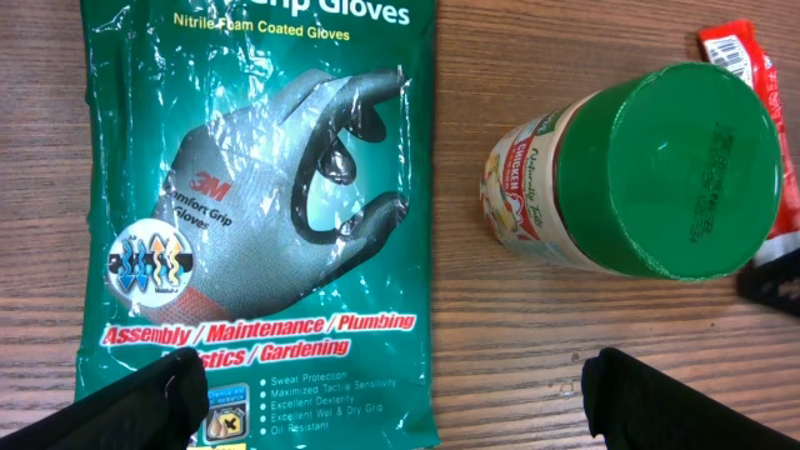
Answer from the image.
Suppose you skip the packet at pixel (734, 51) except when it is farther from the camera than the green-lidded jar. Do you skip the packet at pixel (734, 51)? no
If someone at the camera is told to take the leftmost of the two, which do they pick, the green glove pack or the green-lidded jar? the green glove pack
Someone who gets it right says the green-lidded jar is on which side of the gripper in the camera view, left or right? right
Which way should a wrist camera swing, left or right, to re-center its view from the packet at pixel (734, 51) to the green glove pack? left
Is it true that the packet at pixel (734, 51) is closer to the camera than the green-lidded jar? no
